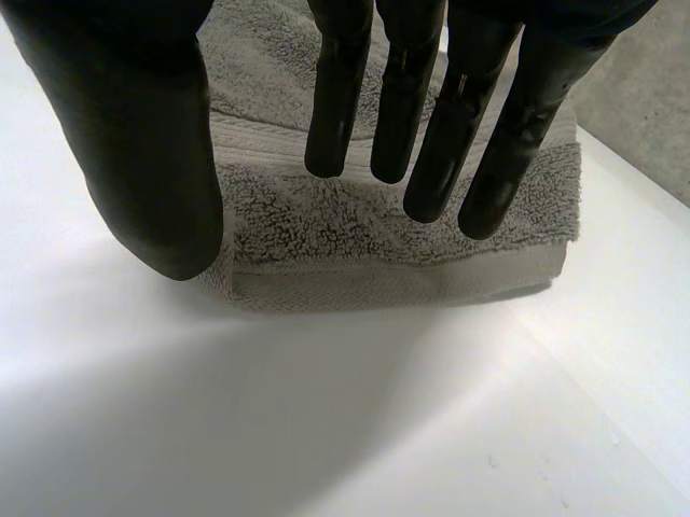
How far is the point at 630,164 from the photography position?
59.2 cm

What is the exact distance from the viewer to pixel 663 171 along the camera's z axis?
1.868ft

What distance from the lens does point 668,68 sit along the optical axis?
55.0 centimetres

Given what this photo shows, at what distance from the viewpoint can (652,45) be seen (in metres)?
0.559

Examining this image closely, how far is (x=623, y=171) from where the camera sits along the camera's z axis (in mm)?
546

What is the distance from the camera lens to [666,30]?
54.6 cm

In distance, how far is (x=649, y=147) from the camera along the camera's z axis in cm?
57.8
